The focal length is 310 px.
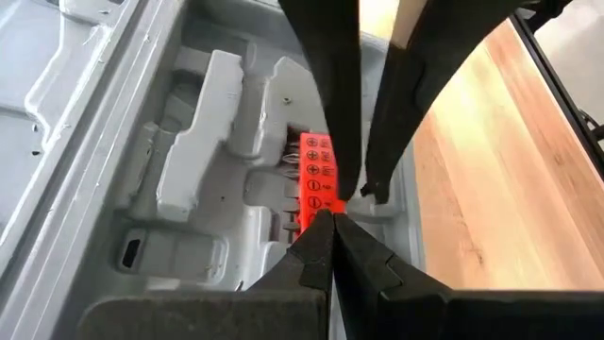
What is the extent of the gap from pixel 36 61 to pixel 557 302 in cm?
16.0

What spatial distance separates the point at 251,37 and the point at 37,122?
0.09m

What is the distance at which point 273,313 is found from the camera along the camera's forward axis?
36 mm

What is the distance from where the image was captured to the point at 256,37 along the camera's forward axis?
150mm

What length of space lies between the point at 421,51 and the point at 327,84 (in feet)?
0.08

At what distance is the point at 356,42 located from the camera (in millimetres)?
76

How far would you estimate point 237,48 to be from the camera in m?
0.14

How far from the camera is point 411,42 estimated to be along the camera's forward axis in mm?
71

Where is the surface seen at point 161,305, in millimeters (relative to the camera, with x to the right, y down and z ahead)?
(-17, 15, 36)

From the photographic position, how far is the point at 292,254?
0.242 feet

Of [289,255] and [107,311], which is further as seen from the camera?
[289,255]

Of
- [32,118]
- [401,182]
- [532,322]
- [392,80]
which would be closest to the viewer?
[532,322]

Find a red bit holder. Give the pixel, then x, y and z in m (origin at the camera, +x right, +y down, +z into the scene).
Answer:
[317, 169], at (0.005, -0.001, 0.112)

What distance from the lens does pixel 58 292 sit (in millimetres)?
79

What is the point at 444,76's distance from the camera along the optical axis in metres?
0.08

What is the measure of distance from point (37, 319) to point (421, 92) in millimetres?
113

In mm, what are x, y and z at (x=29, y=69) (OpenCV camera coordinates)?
(-100, -38, 110)

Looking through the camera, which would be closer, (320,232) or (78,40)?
(320,232)
